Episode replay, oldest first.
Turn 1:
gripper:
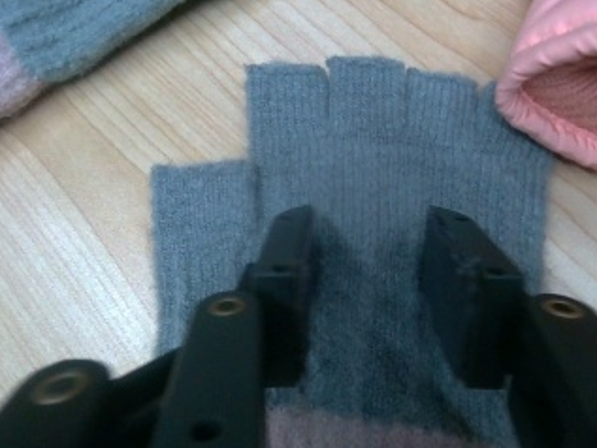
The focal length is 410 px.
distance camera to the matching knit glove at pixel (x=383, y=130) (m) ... 0.104
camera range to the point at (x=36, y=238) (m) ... 0.129
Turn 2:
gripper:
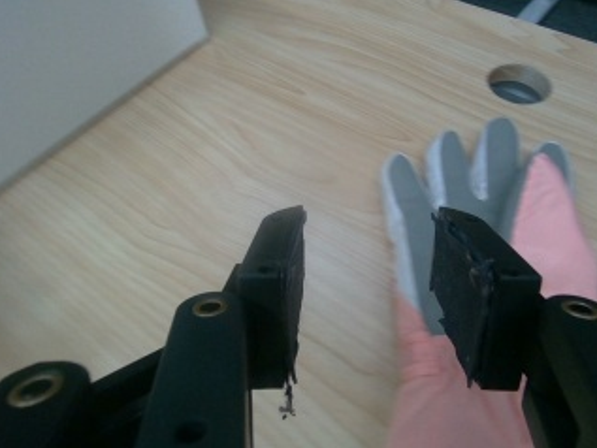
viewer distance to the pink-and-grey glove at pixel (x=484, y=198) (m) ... 0.230
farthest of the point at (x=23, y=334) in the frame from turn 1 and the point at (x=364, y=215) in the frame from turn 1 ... point at (x=23, y=334) in the frame from turn 1
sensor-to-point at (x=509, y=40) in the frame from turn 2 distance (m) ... 0.347
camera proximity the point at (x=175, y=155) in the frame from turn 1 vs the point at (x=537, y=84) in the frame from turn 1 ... point at (x=537, y=84) in the frame from turn 1
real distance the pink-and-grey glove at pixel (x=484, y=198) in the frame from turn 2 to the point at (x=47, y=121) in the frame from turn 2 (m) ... 0.308
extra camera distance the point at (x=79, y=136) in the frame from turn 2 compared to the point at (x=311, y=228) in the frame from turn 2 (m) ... 0.069
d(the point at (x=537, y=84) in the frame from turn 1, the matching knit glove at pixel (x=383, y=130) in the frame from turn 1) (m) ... 0.044
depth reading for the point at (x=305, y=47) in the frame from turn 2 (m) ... 0.368
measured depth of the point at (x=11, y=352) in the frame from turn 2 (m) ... 0.243
